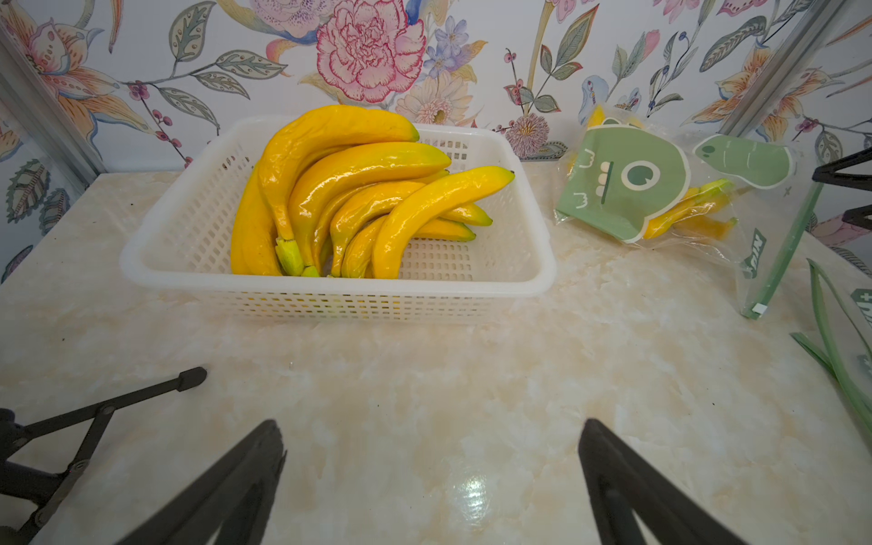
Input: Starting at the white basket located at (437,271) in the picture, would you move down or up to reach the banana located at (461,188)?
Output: up
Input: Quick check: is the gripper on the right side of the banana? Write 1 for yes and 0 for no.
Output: 0
